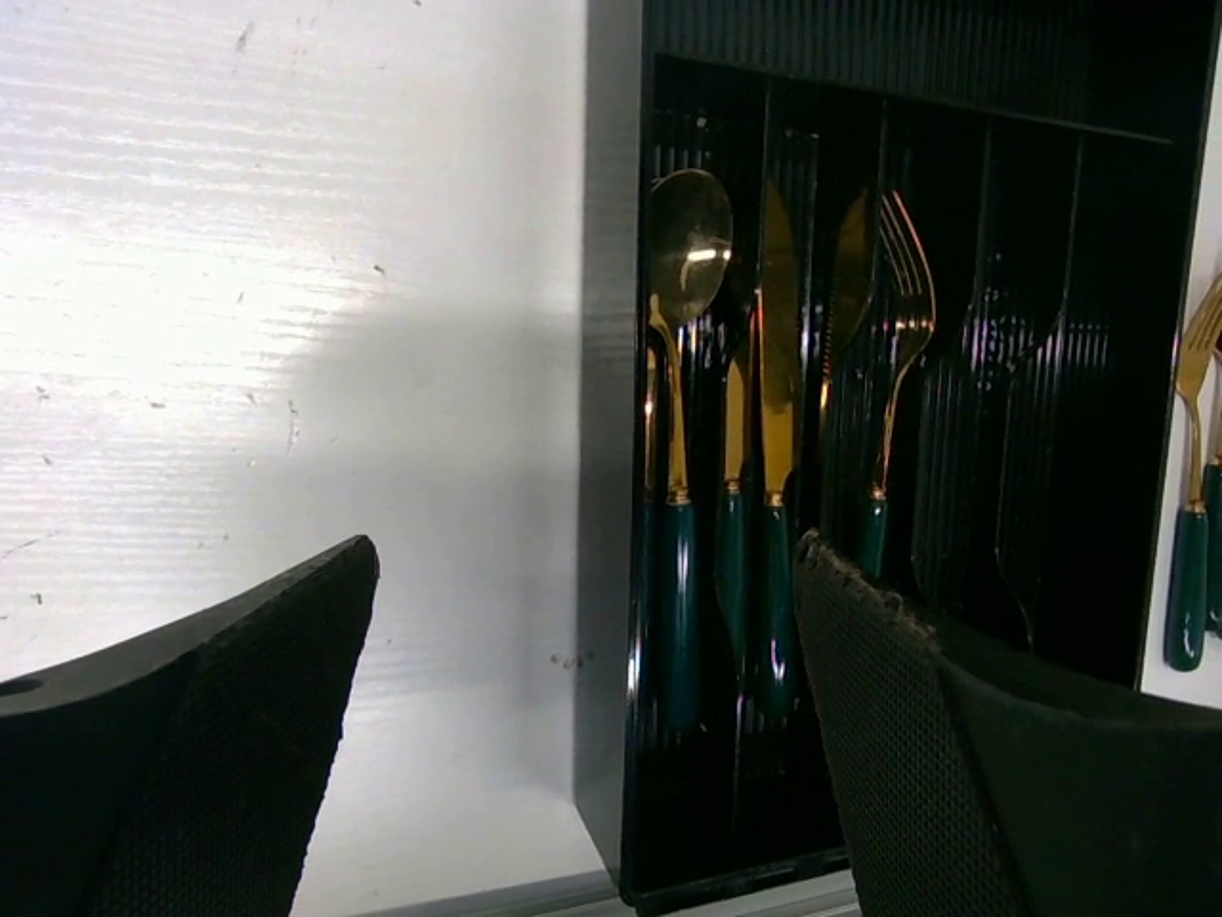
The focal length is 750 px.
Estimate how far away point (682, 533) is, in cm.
24.5
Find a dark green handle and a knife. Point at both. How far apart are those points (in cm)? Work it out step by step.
Dark green handle: at (1186, 602), depth ≈ 36.0 cm
Knife: at (778, 660), depth ≈ 27.0 cm
Difference in the image plane ≈ 21.9 cm
Depth difference = 36.0 - 27.0 = 9.0 cm
Distance = √(difference in the image plane² + depth difference²) = √(21.9² + 9.0²) = 23.7 cm
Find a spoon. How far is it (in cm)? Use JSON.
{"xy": [690, 201], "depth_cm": 21.9}
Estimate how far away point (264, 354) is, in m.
0.216
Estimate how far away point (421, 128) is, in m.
0.222
